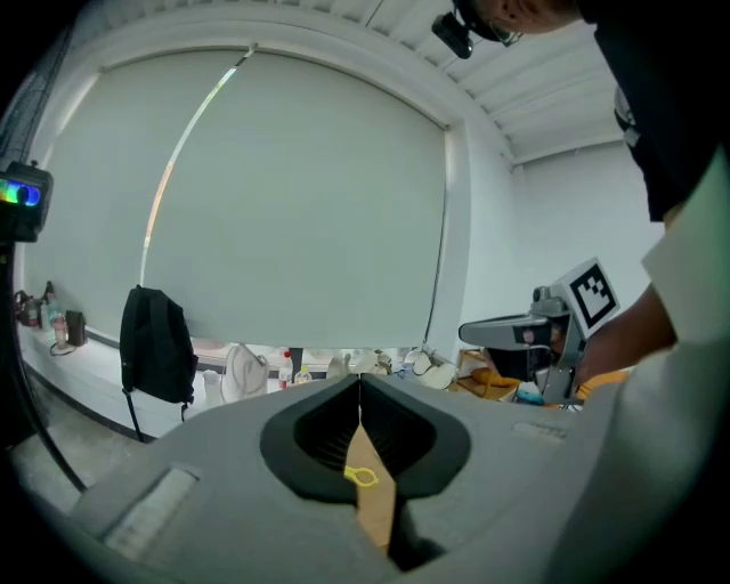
<question>is pixel (236, 308) nearer to camera compared to pixel (505, 191)</question>
<answer>Yep</answer>
<question>how far between pixel (478, 357) and pixel (478, 152)
(Unit: centimetres) Number only.</question>
<answer>170.2</answer>
<question>Tell me the distance from the camera to pixel (252, 300). (Unit: centimetres) Number only.</question>
<answer>73.8</answer>
<question>Find the distance between pixel (414, 282) and the camera. (Unit: centimetres) Number only.</question>
<answer>116.5</answer>
<question>Estimate the distance between the camera and pixel (478, 152). (Unit: centimetres) Number only.</question>
<answer>112.0</answer>
